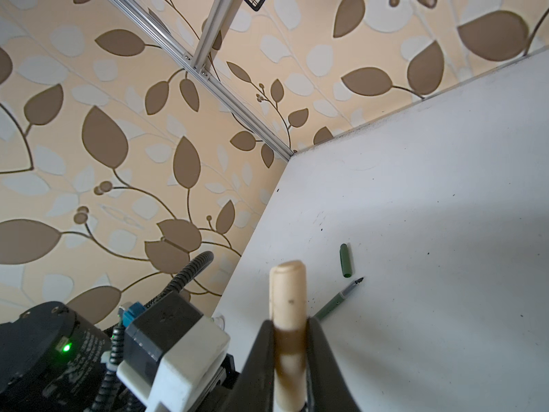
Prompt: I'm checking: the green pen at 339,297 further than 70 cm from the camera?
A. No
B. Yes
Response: A

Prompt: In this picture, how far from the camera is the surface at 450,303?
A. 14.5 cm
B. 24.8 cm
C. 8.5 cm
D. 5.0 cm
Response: B

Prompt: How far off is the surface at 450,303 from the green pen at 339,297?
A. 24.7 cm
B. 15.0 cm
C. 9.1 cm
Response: B

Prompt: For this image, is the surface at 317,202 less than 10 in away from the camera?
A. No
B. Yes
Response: A

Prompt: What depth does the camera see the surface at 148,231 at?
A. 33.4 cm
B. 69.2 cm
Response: B

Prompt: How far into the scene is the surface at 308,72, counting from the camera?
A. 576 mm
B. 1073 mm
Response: A

